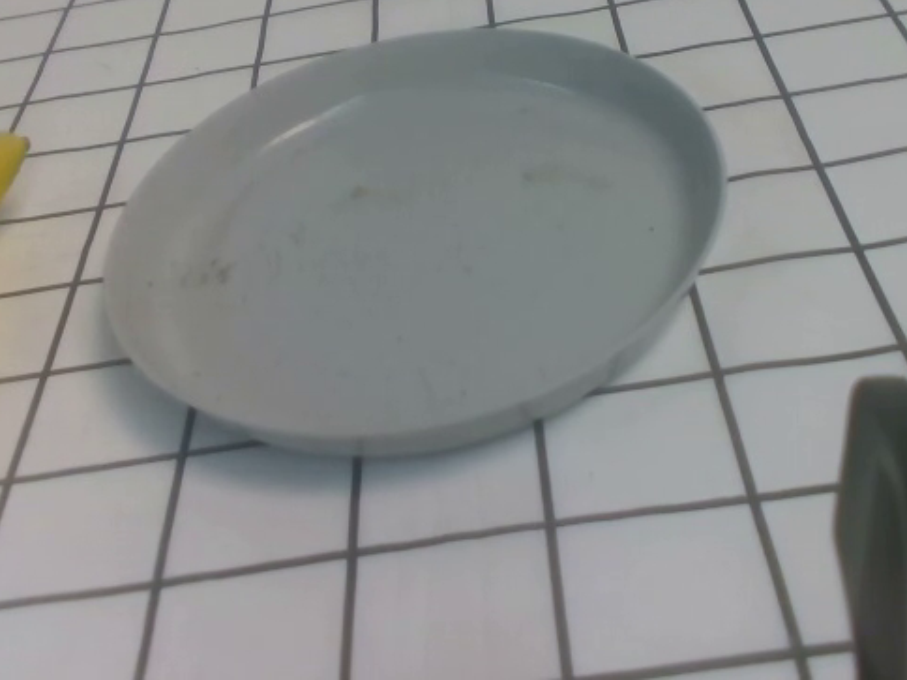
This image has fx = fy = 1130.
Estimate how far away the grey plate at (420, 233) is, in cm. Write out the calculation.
Real span ≈ 18.7 cm
Edges: (108, 323), (724, 169)
Span in pixels = √((724 - 108)² + (323 - 169)²) = 635 px
Distance = focal length · real span / span in pixels = 1130 · 18.7 / 635 = 33.3 cm
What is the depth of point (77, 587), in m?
0.28
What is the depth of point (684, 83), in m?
0.41
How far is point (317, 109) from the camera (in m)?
0.42
